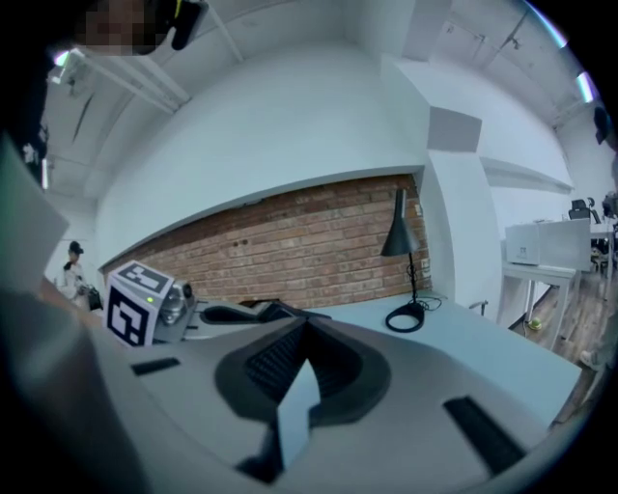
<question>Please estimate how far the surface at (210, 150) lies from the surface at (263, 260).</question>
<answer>78.6 cm</answer>
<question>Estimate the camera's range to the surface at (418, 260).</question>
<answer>69.4 cm</answer>
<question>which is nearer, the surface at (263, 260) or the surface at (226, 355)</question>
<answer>the surface at (226, 355)</answer>
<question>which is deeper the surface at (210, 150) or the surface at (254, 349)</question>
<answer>the surface at (210, 150)</answer>
